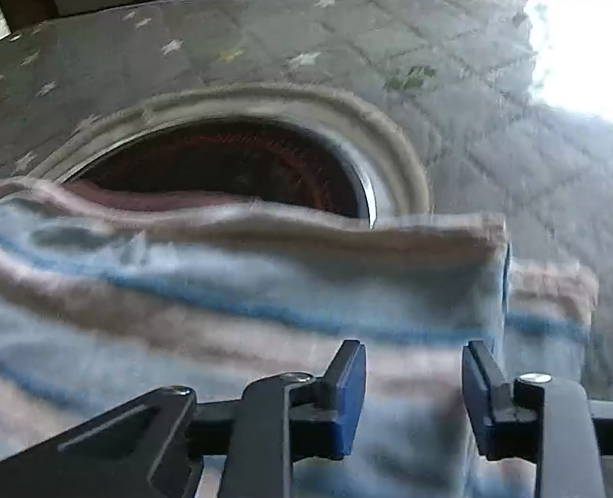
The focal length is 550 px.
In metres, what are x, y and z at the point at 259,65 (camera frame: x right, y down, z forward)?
(-0.039, -0.139, 0.406)

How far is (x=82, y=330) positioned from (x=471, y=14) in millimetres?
353

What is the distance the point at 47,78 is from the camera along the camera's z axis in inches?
20.59

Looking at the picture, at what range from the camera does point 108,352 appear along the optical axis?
23.7 centimetres

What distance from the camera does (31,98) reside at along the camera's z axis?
0.495 m

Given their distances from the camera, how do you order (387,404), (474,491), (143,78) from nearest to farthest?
(474,491), (387,404), (143,78)

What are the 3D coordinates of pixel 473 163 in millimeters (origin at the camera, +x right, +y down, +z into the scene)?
(85, -44, 271)

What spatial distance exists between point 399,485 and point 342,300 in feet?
0.303

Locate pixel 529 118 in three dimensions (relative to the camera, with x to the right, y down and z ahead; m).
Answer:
(0.124, -0.074, 0.286)

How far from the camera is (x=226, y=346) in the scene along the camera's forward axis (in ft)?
0.727

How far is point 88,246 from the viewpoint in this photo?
29.0 centimetres

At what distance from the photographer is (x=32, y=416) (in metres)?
0.224

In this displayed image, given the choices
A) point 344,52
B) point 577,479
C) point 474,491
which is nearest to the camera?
point 577,479

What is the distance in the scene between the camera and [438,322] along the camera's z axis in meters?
0.195

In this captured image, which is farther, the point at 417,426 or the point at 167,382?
the point at 167,382

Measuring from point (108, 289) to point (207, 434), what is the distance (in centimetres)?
18.5

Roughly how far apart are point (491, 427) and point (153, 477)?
57mm

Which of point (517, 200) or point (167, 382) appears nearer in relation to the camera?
point (167, 382)

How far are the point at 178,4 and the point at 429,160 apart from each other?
43.0 cm

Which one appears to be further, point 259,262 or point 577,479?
point 259,262

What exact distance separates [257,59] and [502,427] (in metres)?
0.379

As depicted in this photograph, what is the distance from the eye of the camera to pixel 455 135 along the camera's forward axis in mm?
290

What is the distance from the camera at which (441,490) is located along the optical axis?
0.135 metres
